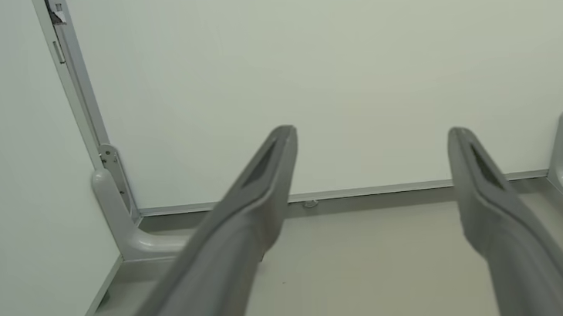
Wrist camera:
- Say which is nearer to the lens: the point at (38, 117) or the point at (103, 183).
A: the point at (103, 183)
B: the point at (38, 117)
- B
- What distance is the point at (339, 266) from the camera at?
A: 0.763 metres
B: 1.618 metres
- A
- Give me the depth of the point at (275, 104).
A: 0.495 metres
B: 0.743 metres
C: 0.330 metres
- B
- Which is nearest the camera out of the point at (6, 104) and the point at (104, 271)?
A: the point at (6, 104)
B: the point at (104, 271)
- A
